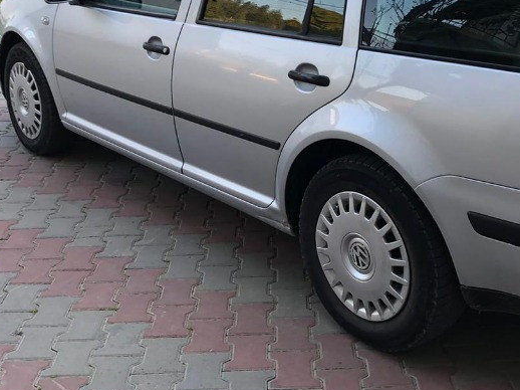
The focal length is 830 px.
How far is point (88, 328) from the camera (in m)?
3.430
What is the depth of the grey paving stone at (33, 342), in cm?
330.1
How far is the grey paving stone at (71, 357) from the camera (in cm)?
318.9
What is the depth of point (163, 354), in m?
3.201
